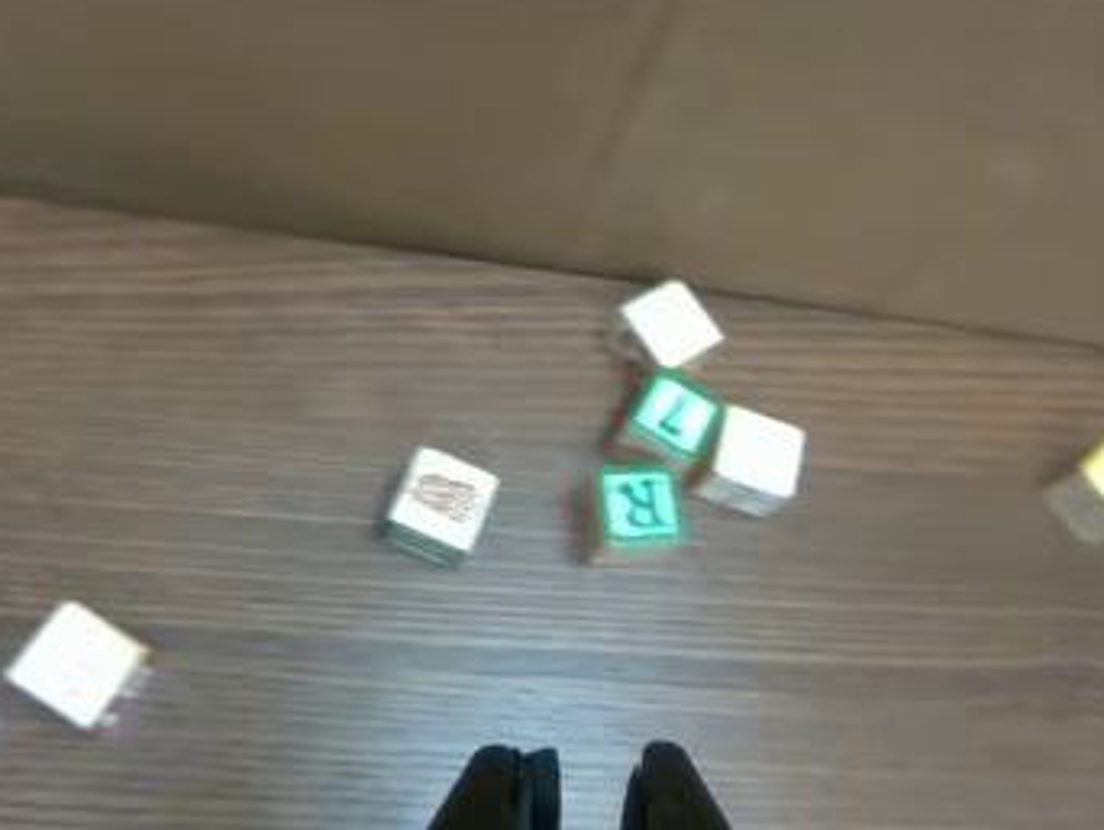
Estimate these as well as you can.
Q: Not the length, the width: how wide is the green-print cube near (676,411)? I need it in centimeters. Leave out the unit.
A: 3.5
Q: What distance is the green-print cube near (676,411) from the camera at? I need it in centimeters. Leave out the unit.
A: 41.8
